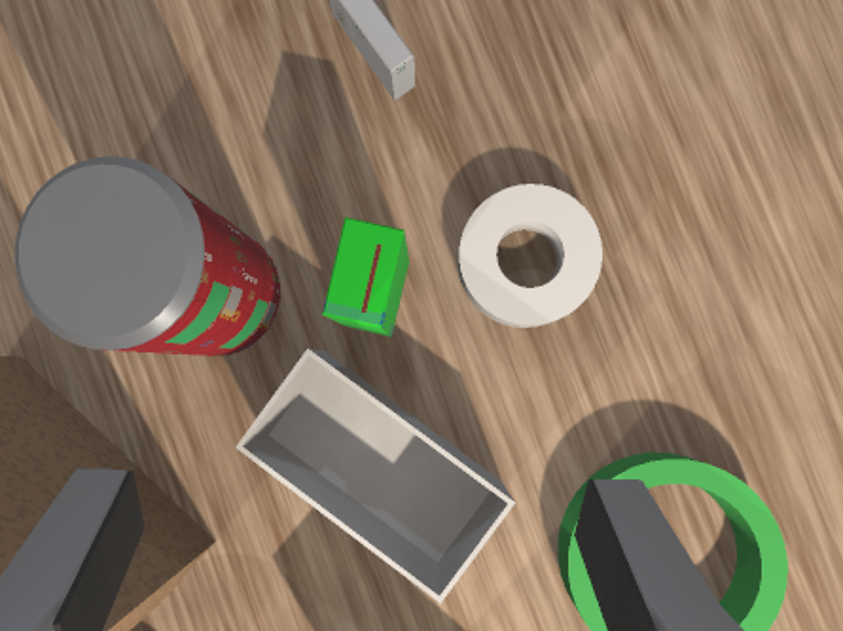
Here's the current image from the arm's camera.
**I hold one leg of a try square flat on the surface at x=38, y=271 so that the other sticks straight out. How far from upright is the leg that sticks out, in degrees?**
0

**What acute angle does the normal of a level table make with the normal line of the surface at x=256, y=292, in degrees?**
90

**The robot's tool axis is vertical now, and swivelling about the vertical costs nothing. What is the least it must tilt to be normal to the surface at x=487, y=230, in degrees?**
0

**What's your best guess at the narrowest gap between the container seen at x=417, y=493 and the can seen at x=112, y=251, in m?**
0.030

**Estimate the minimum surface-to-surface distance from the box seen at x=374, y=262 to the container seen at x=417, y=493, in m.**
0.017

